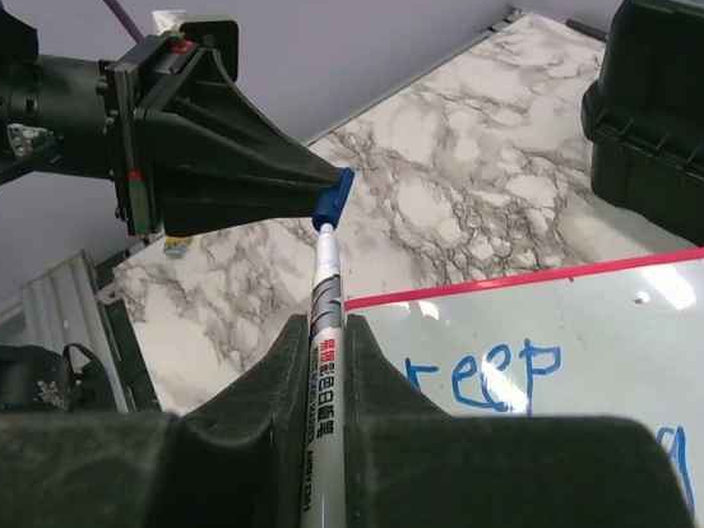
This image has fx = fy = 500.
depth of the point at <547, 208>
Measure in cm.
~52.5 cm
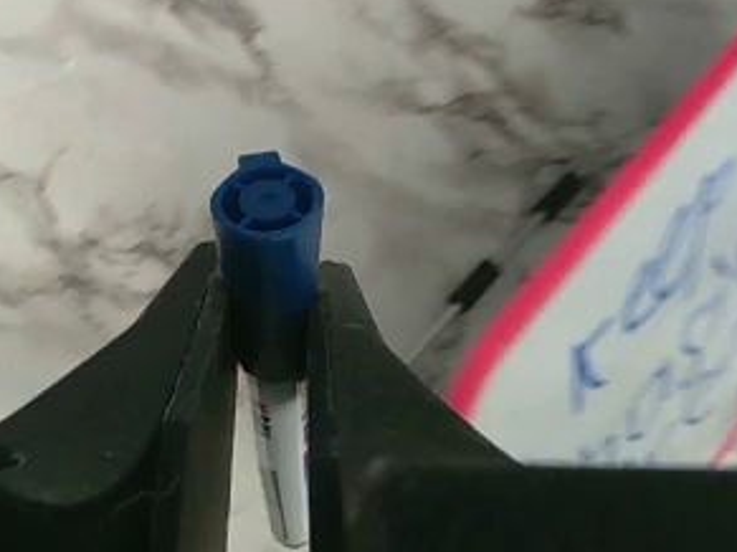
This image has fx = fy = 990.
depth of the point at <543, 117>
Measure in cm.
~46.4 cm
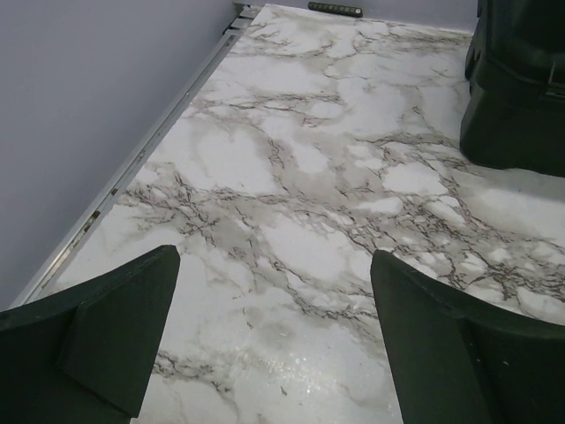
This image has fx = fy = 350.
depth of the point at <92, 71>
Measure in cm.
~34.0 cm
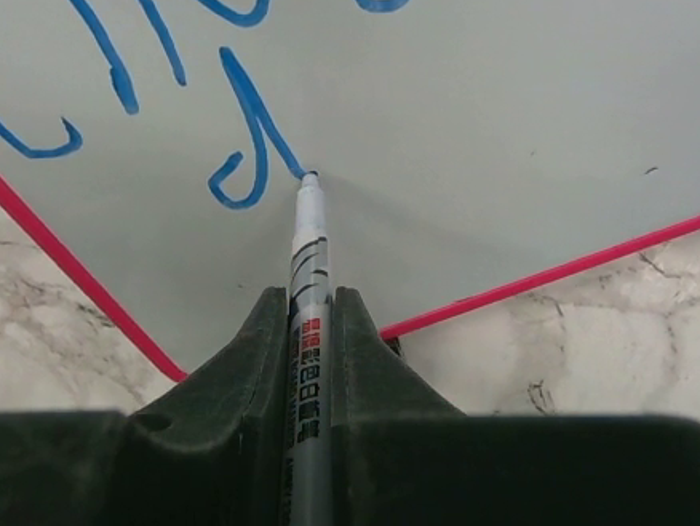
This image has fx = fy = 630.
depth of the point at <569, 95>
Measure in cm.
~18.7 cm
